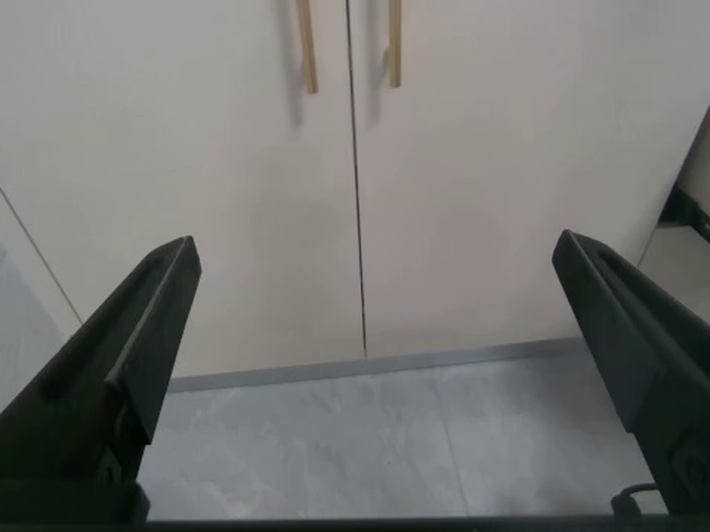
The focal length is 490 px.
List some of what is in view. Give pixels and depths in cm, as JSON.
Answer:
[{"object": "grey floor", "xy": [374, 444], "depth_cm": 82.5}]

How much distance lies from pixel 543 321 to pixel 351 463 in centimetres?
39.4

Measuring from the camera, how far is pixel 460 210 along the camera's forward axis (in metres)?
0.613

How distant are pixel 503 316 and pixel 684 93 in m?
0.377

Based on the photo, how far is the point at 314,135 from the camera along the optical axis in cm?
52.5

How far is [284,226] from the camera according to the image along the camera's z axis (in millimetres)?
605

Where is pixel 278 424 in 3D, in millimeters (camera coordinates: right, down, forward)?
(-139, 289, 865)

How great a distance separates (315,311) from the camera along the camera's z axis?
2.352 ft

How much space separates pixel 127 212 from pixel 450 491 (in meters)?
0.628

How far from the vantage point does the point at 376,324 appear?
75.0 cm

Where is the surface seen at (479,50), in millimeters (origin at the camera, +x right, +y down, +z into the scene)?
(124, -214, 481)

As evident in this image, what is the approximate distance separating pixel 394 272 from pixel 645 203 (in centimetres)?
34.1

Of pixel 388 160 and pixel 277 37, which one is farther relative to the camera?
pixel 388 160

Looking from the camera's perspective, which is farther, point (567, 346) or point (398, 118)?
point (567, 346)

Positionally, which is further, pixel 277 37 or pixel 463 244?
pixel 463 244

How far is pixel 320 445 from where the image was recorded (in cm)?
83.0

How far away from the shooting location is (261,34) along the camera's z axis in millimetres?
450

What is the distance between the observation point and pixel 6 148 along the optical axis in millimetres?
496
